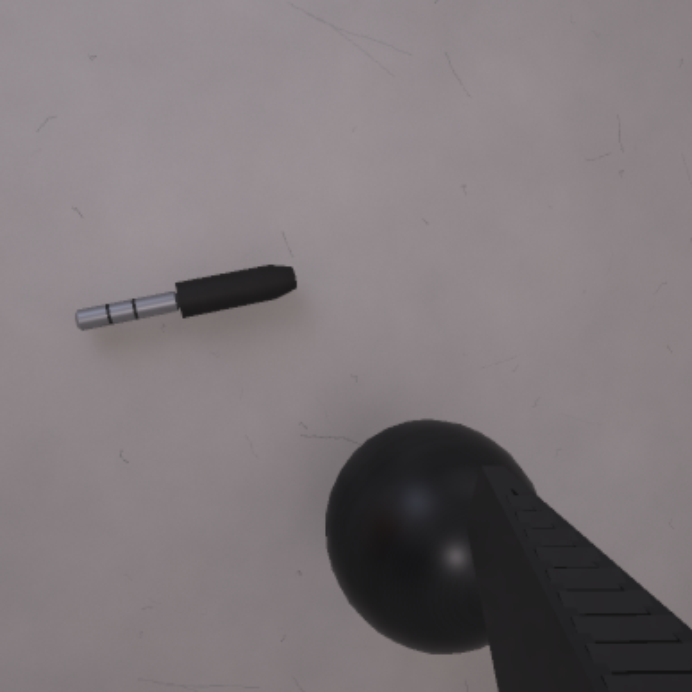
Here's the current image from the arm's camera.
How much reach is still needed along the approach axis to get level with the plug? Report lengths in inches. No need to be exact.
3in more.
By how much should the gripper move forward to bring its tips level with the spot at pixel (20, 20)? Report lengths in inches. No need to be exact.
Approximately 4in.
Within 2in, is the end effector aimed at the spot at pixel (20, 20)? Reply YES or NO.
NO
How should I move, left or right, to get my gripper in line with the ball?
Easy: right.
